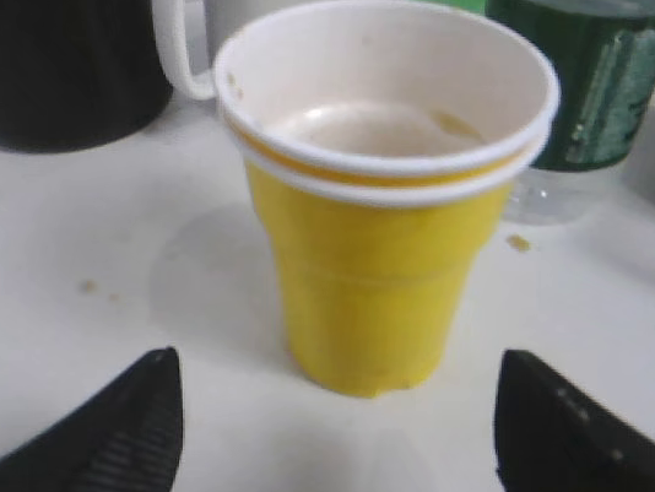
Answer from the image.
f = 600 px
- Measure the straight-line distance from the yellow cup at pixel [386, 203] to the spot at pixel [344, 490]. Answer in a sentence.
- My estimate is 7.7 centimetres.
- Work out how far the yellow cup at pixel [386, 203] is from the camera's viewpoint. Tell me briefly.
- Roughly 10.8 centimetres from the viewpoint.
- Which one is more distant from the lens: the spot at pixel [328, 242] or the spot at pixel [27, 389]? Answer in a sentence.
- The spot at pixel [27, 389] sits farther back.
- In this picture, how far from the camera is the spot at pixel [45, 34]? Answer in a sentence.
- I'd estimate 22.0 centimetres.
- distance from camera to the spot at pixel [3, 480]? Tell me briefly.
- 7.2 centimetres from the camera.
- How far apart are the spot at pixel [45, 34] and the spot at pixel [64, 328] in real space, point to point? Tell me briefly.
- ~11.1 centimetres
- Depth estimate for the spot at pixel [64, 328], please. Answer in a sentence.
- It's roughly 18.2 centimetres from the lens.
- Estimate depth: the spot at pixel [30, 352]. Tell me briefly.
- Close to 17.5 centimetres.
